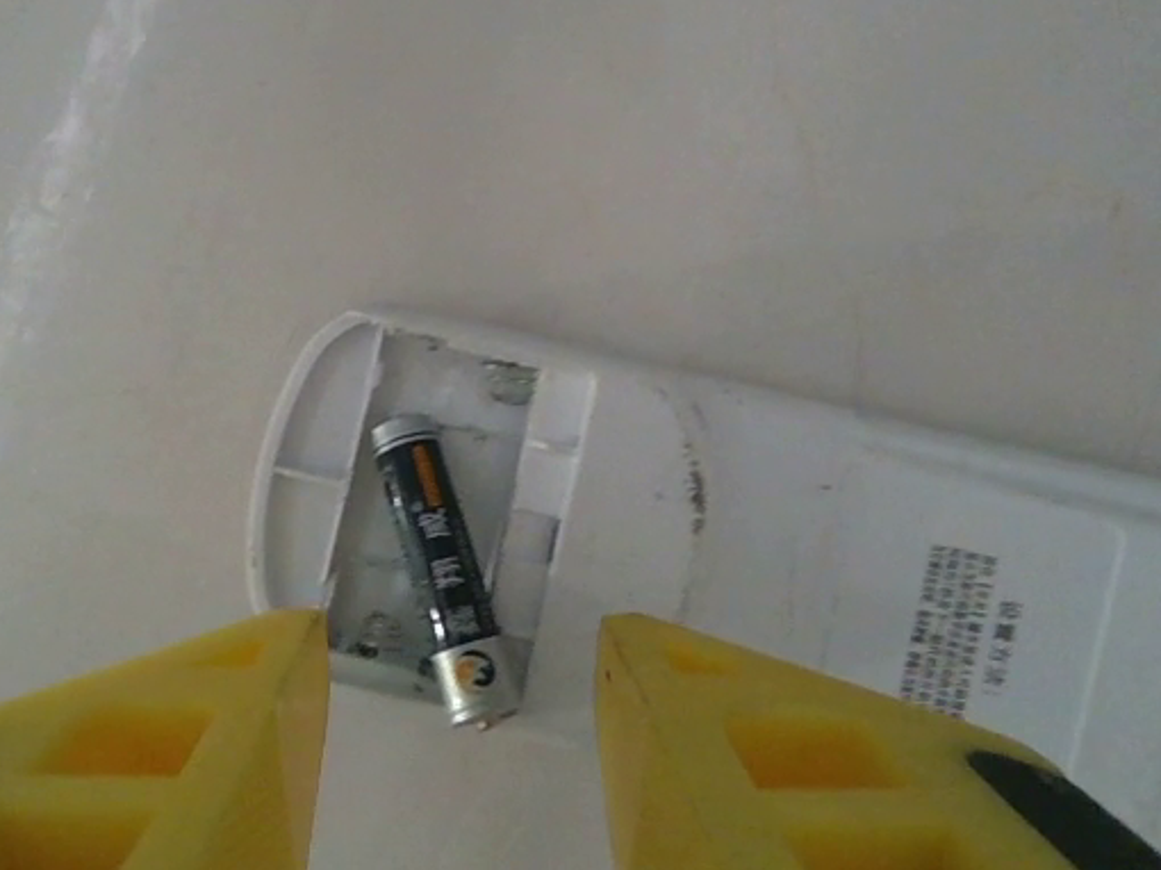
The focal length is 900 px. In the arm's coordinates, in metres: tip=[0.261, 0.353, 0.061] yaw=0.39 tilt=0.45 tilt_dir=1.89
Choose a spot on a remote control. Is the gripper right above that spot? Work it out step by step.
Remote control: pixel (761, 515)
Going straight down, the gripper lands at: (455, 575)
Offset right in the picture: about 0.042 m
Offset up in the picture: about 0.008 m
Picture right, in the arm's axes = (cos(yaw), sin(yaw)) = (cos(0.39), sin(0.39)) = (0.925, 0.380)
Picture up, in the arm's axes = (-sin(yaw), cos(yaw)) = (-0.380, 0.925)
Move = offset right * picture right + offset up * picture up = 0.042 * (0.925, 0.380) + 0.008 * (-0.380, 0.925) = (0.036, 0.023) m
Target = tip + move = (0.261, 0.353) + (0.036, 0.023) = (0.297, 0.376) m
Length of the move = sqrt(0.036^2 + 0.023^2) = 0.043 m
Lined up (within 0.02 m)? 0.043 >= 0.02, so no
